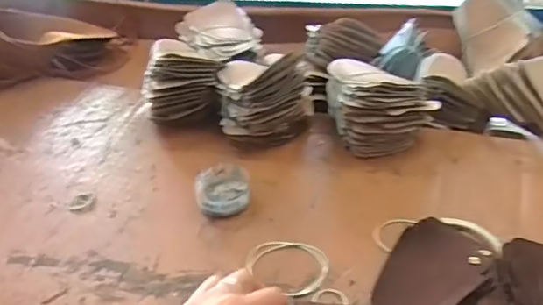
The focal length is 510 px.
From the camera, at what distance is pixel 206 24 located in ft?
2.835

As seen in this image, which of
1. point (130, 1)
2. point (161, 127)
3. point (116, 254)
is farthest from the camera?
point (130, 1)

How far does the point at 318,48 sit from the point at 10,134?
475 mm

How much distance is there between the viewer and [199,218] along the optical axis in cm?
58.4

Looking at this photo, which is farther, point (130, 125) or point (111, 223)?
point (130, 125)

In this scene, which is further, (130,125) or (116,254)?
(130,125)

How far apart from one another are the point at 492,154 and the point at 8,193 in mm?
612

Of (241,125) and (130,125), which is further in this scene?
(130,125)

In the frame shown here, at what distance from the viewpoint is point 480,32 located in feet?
2.597

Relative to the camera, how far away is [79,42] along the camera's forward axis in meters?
0.933

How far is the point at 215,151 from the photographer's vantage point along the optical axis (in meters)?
0.689

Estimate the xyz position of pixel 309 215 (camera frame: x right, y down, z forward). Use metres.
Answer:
(0.044, 0.072, 0.581)

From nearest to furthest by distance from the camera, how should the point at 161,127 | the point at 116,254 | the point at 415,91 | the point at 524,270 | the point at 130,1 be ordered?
the point at 524,270 < the point at 116,254 < the point at 415,91 < the point at 161,127 < the point at 130,1

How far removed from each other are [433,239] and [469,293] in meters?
0.065

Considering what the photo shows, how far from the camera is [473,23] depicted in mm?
795

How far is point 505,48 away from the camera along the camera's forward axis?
76.0 centimetres

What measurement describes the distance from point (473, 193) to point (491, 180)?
0.035m

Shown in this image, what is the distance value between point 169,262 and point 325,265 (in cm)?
16.4

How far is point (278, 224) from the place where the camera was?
1.866 ft

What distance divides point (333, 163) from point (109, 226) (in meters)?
0.284

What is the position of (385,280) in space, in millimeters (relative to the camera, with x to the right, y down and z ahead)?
(109, 122, 483)

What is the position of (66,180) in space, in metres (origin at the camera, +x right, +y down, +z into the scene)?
(-0.263, 0.036, 0.649)

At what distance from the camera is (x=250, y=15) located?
2.918 ft
